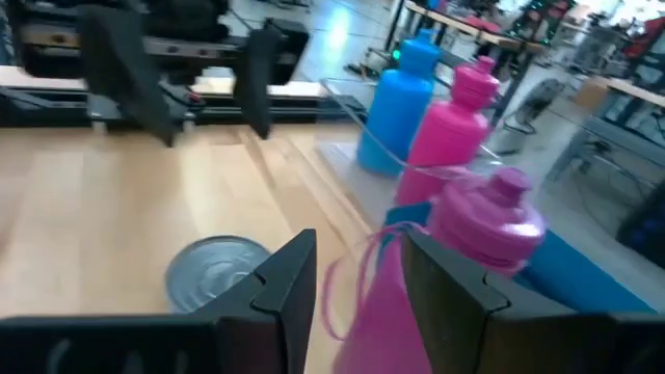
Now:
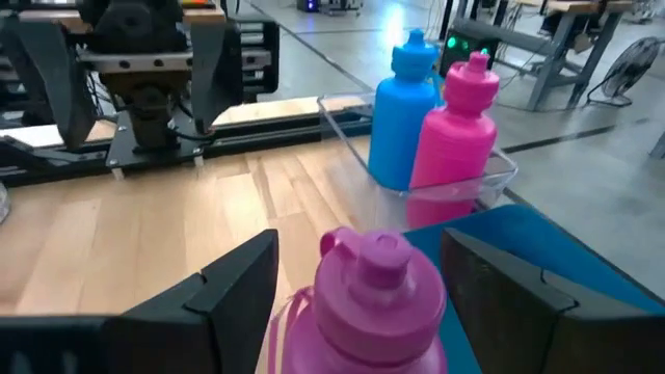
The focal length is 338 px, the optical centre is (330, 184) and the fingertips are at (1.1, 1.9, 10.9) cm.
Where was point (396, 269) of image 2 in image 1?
[519, 190]
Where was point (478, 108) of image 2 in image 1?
[480, 104]
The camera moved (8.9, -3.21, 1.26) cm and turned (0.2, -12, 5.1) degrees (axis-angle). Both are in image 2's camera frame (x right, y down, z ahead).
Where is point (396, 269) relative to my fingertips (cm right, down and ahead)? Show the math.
In image 1: (519, 190)
Lens distortion: small
Without the rotation = (519, 190) rotated by (-0.2, 12, -5.1) degrees = (626, 169)
Disparity in x = 626 - 396 = 230 px
Pixels from centre = 626 - 330 = 296 px
Depth = (focal length * move right - pixels from centre * move ahead) / disparity = (338 * 8.9 - 296 * 1.26) / 230 = (3008.2 - 372.96) / 230 = 2635.24 / 230 = 11.5 cm
Right of the camera = (x - centre x) * depth / focal length = (396 - 330) * 11.5 / 338 = 2.2 cm
Down from the camera = (y - centre y) * depth / focal length = (269 - 184) * 11.5 / 338 = 2.9 cm
Offset = (right, down, depth) - fingertips = (2.2, 2.9, 11.5) - (1.1, 1.9, 10.9) = (1.1, 1.0, 0.6) cm
Between the fingers? maybe
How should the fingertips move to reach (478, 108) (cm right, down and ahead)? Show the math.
In image 1: (480, 104)
Lens distortion: small
Without the rotation = (480, 104) rotated by (-0.2, 12, -5.1) degrees = (565, 77)
Disparity in x = 565 - 478 = 87 px
Pixels from centre = 565 - 330 = 235 px
Depth = (focal length * move right - pixels from centre * move ahead) / disparity = (338 * 8.9 - 235 * 1.26) / 87 = (3008.2 - 296.1) / 87 = 2712.1 / 87 = 31.2 cm
Right of the camera = (x - centre x) * depth / focal length = (478 - 330) * 31.2 / 338 = 13.7 cm
Down from the camera = (y - centre y) * depth / focal length = (108 - 184) * 31.2 / 338 = -7.0 cm
Offset = (right, down, depth) - fingertips = (13.7, -7.0, 31.2) - (1.1, 1.9, 10.9) = (12.6, -8.9, 20.3) cm
Between the fingers? no
